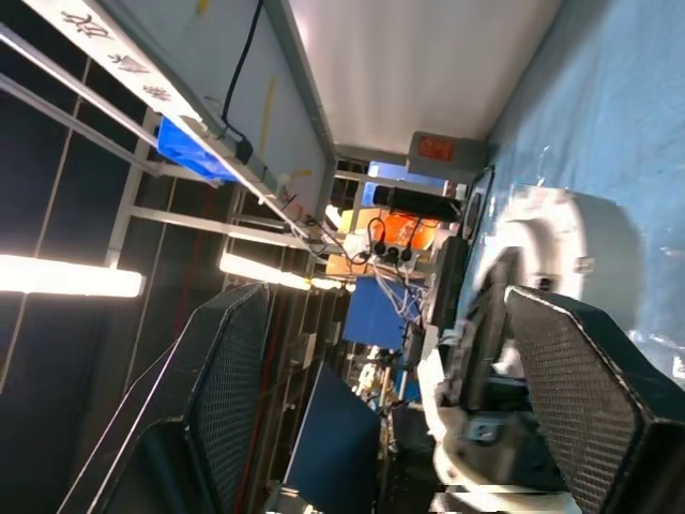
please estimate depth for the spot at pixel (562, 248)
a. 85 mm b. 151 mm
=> b
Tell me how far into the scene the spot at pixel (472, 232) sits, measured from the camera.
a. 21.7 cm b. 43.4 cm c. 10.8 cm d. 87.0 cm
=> d
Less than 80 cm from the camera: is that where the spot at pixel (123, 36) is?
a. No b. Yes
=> b
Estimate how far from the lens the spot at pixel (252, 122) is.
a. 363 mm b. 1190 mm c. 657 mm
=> c
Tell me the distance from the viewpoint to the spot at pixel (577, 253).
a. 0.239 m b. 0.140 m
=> b
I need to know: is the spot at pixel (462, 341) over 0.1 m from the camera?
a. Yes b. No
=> a
